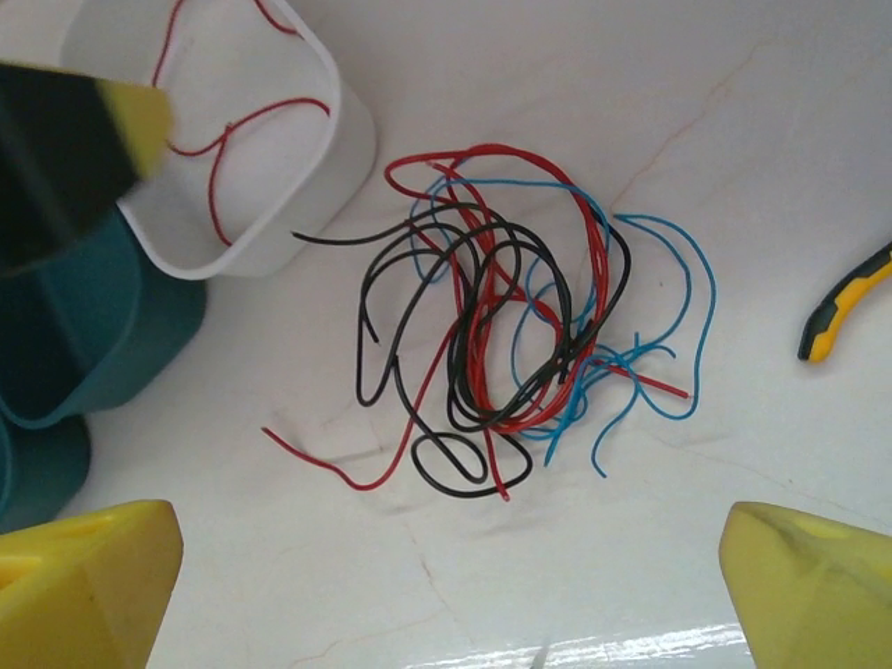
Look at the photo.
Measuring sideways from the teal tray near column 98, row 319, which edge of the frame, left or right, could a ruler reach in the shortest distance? Left
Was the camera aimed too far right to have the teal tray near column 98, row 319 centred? Yes
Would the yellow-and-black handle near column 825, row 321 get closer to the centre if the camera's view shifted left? No
